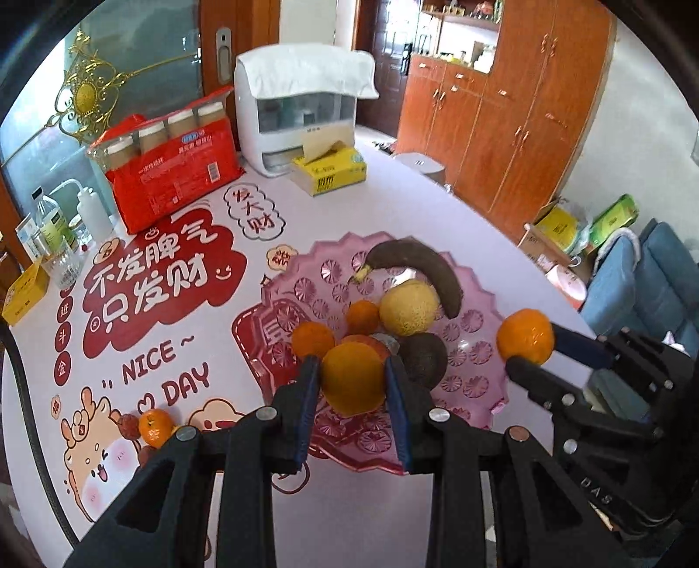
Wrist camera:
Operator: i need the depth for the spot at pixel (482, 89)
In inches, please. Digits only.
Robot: 47.4
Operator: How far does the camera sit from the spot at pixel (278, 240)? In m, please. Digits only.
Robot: 0.424
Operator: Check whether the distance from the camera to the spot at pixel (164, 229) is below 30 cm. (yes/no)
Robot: no
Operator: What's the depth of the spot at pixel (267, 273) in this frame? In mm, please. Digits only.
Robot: 379
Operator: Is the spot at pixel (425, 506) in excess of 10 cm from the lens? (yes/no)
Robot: yes
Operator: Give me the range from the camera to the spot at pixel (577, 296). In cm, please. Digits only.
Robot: 100.7
